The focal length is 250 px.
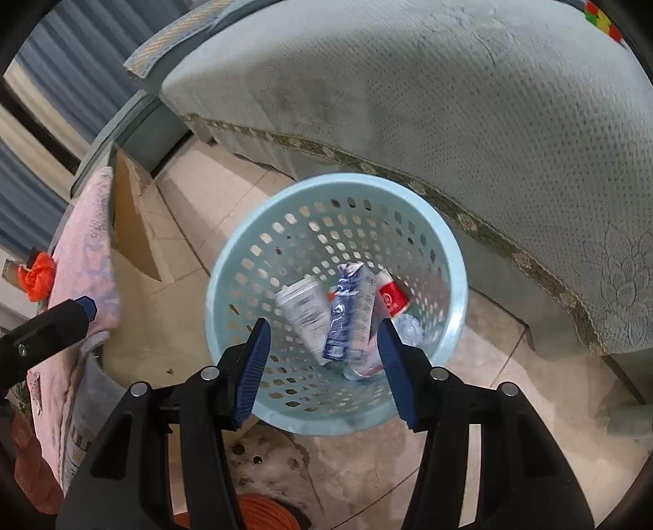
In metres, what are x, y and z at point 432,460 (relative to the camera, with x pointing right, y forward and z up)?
(0.027, 0.045, -0.050)

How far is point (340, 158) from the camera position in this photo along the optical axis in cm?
38.6

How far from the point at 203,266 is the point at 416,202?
2.038ft

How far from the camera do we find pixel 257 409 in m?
0.19

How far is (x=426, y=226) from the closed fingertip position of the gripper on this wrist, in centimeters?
17.3

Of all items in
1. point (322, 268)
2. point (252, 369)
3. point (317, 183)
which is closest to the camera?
point (252, 369)

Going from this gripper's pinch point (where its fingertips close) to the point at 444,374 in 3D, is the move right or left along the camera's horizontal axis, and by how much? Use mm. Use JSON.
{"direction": "right", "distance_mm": 42}

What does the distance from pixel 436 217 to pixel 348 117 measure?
0.546 ft

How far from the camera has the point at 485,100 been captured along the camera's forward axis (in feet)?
0.44

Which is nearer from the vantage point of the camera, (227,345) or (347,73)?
(347,73)

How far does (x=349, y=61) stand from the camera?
18.9cm

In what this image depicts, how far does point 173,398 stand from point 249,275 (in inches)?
10.25

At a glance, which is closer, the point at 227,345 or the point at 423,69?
the point at 423,69

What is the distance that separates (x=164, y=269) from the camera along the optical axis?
358 mm

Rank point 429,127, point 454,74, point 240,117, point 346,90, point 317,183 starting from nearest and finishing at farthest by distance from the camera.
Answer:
point 454,74, point 429,127, point 346,90, point 317,183, point 240,117

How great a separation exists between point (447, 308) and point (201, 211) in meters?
0.84

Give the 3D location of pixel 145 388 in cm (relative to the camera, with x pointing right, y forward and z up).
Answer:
(-6.6, 6.6, -4.5)

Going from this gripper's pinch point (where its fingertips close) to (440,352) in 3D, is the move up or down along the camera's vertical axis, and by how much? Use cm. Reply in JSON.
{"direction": "down", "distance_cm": 3.7}

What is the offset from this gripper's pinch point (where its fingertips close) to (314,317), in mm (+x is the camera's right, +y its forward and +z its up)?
(-18, 237, -42)

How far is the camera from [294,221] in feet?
1.10

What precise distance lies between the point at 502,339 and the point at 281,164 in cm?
61.6

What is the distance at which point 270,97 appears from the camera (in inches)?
13.12

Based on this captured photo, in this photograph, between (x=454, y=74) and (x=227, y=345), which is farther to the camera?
(x=227, y=345)

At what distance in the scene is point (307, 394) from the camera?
0.841 ft

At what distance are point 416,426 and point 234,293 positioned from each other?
27.8cm

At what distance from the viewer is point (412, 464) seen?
0.32 meters

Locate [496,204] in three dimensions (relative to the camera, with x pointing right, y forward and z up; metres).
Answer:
(0.184, 0.221, 0.065)
